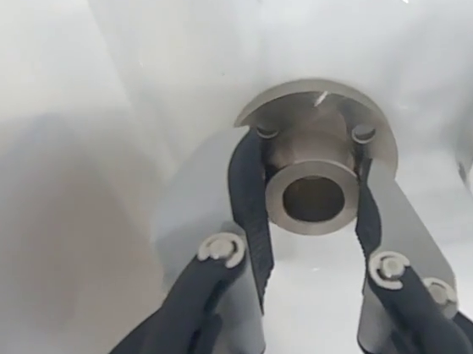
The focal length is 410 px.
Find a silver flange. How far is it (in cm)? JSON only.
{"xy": [319, 127], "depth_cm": 12.2}
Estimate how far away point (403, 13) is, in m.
0.109
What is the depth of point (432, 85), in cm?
12.2
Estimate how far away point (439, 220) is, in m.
0.154
